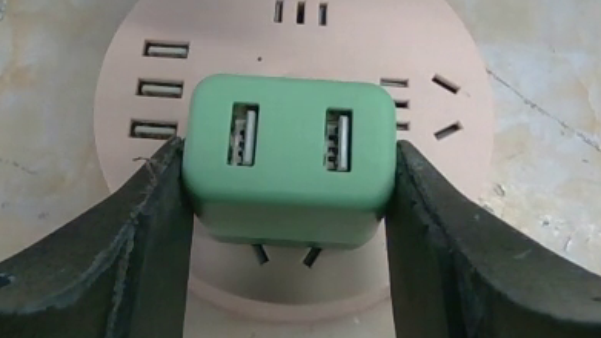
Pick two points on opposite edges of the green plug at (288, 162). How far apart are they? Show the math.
True size ≈ 3.9 cm
Endpoints: (183, 156), (393, 168)
Size in the image = √((393 - 183)² + (168 - 156)²) = 210 px
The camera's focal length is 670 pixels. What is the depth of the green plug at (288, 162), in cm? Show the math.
Distance from the camera = focal length · true size / size in the image = 670 · 3.9 / 210 = 12.4 cm
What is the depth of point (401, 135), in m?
0.175
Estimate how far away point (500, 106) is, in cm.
21.3
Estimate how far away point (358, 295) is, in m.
0.162
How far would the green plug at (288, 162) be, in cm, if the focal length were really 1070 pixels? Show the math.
Distance from the camera = focal length · true size / size in the image = 1070 · 3.9 / 210 = 19.9 cm
